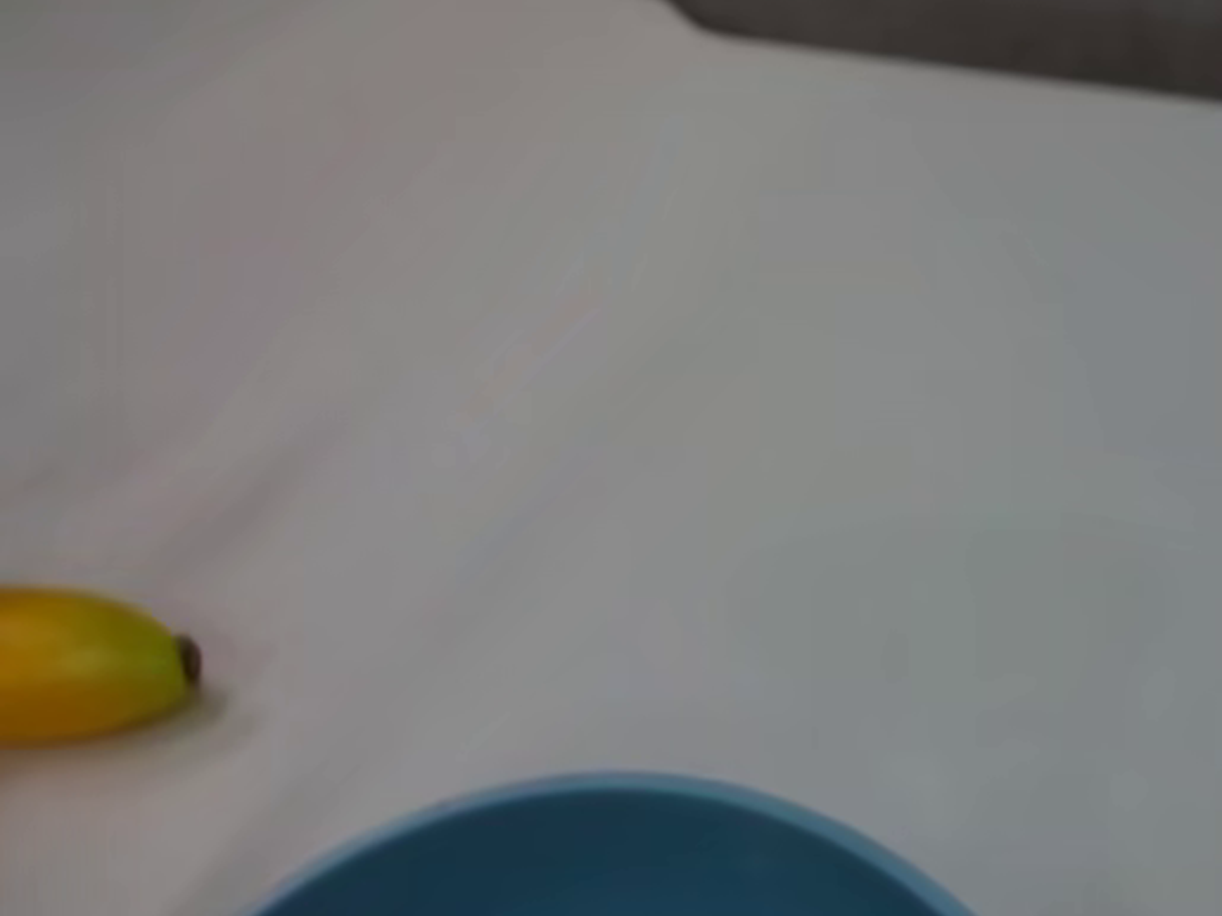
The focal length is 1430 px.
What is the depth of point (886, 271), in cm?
42.5
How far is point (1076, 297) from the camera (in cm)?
40.2
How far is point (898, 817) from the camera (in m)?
0.296
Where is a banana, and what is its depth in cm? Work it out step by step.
Location: (91, 668)
Edge pixels: (99, 596), (99, 734)
Apparent span = 734 - 596 = 138 px
True span ~ 3.3 cm
Distance from the camera = focal length * true span / apparent span = 1430 * 3.3 / 138 = 34.2 cm
